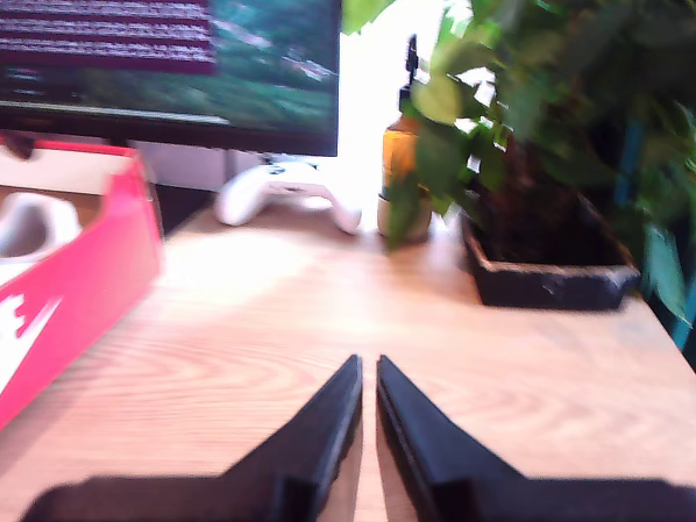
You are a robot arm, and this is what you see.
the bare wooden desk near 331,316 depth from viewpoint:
420 mm
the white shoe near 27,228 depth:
374 mm
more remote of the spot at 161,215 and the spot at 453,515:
the spot at 161,215
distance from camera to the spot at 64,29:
435 mm
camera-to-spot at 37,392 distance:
332 mm
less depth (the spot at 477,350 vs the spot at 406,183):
the spot at 477,350
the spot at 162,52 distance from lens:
420 mm
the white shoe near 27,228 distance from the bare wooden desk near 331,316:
224 mm
